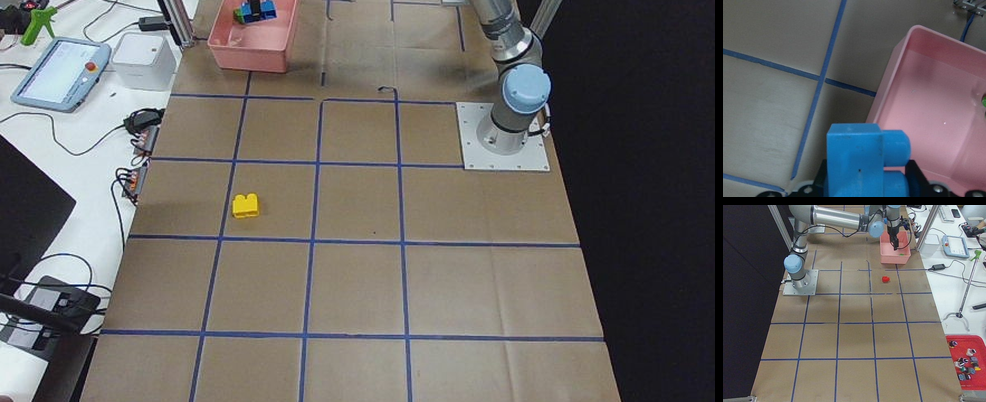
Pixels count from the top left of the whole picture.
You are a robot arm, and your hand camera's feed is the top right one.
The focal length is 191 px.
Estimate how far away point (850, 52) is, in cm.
36.9
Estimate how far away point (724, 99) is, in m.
0.363
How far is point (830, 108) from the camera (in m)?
0.378
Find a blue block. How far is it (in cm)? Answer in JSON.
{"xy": [854, 160], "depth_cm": 12.2}
